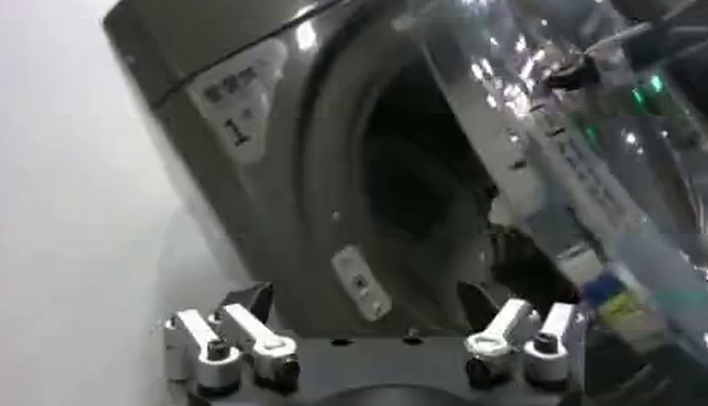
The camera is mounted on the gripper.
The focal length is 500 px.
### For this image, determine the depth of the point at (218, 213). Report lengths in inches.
22.0 in

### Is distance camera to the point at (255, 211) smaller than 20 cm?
no

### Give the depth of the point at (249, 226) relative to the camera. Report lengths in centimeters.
55.1 cm

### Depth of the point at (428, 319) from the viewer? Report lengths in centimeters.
56.0 cm

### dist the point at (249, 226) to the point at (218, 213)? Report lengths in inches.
1.6 in

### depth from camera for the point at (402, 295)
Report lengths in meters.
0.565 m

